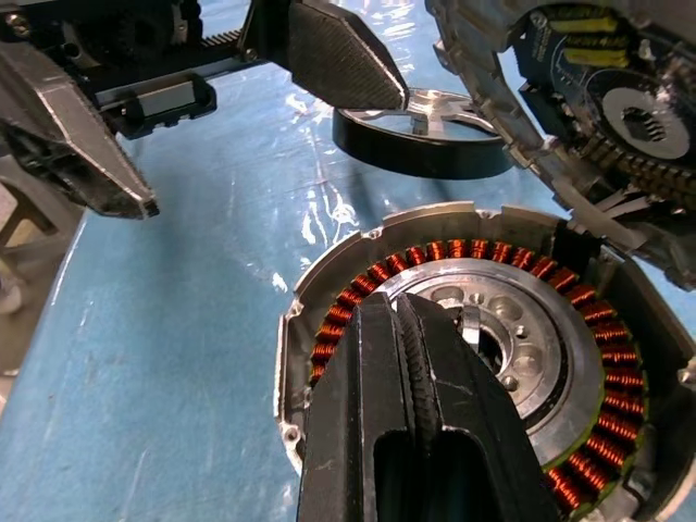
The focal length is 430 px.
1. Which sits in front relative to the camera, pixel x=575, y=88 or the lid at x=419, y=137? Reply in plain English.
Measured from the camera, the closer of pixel x=575, y=88 and the lid at x=419, y=137 is pixel x=575, y=88.
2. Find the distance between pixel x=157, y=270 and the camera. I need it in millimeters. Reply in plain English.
Along the camera's viewing axis, pixel x=157, y=270 is 185 millimeters out.
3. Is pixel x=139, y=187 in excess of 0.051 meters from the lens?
Yes
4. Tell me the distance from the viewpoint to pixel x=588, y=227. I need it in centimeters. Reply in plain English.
From the lens, pixel x=588, y=227 is about 10.5 centimeters away.
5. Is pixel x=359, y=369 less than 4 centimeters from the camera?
No
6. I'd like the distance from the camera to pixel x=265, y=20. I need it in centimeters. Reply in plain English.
The estimated depth of pixel x=265, y=20 from the camera is 14.0 centimeters.
